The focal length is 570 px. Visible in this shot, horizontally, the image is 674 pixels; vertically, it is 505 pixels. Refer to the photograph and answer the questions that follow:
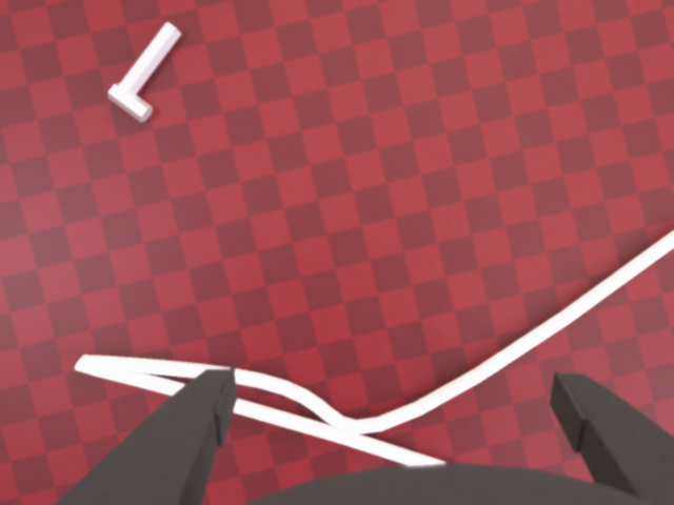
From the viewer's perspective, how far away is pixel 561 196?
22.8cm

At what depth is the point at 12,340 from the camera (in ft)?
0.719

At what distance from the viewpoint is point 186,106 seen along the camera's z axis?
8.72 inches

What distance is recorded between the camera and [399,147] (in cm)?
22.5

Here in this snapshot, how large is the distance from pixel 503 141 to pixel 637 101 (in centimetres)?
5.7

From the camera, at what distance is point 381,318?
0.738 ft

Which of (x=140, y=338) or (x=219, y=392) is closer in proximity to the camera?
(x=219, y=392)

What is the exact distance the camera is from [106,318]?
0.220m

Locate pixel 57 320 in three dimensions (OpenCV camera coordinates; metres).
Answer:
(-0.108, 0.026, 0.220)

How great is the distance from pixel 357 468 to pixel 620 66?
0.191 meters

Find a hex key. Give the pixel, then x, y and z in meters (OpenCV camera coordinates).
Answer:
(141, 74), at (-0.073, -0.067, 0.215)

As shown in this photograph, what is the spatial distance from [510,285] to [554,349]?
0.031 meters

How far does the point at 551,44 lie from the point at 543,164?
0.048 m

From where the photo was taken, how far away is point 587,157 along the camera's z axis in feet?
0.748

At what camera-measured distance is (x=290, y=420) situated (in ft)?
0.717

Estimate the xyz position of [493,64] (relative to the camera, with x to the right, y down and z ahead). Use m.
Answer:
(0.062, -0.074, 0.226)
